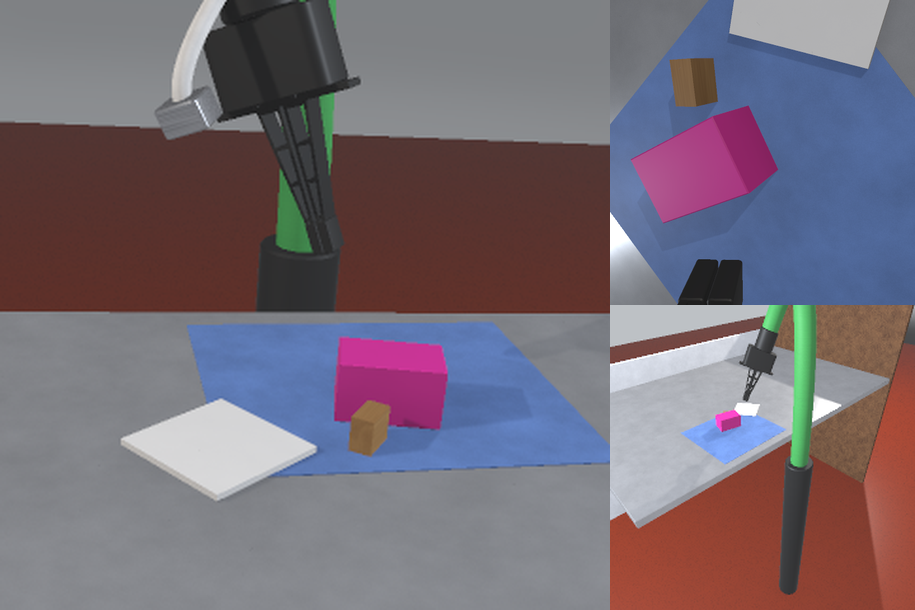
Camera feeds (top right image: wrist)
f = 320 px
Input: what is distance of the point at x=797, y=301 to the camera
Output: About 27.4 cm
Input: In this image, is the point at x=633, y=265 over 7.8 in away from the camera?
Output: Yep
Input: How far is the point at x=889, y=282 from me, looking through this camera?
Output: About 23.2 cm
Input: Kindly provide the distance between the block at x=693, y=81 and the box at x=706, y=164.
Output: About 6.0 cm
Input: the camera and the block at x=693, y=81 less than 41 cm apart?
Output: Yep
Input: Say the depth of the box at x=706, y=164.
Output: About 21.2 cm
